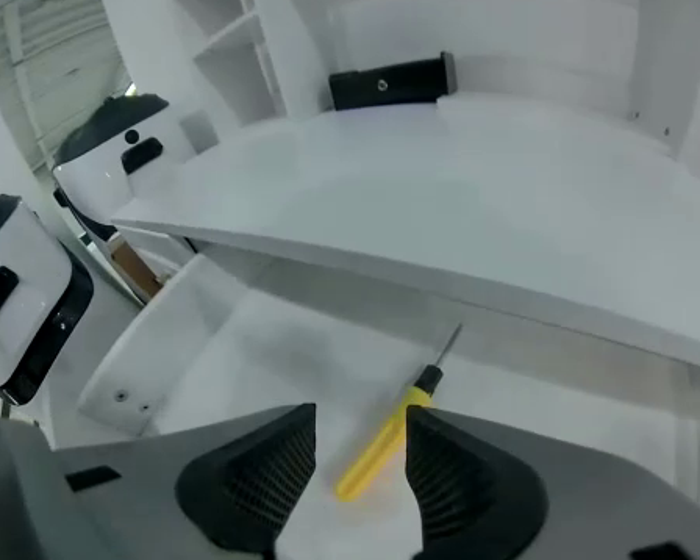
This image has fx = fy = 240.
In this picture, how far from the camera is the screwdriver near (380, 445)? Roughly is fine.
138 mm

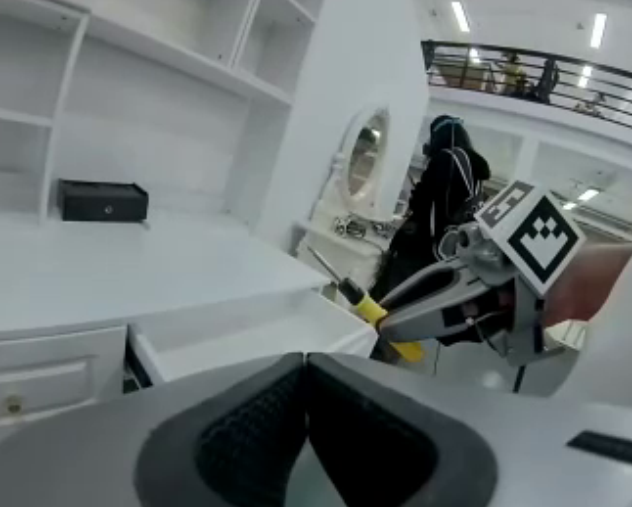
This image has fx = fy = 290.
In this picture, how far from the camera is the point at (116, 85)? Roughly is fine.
664 mm

